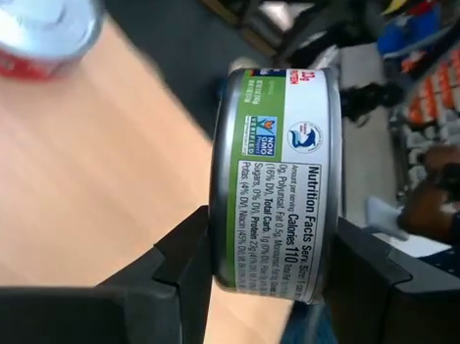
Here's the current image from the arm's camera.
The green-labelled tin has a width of 0.033 m.
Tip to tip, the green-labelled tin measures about 0.068 m.
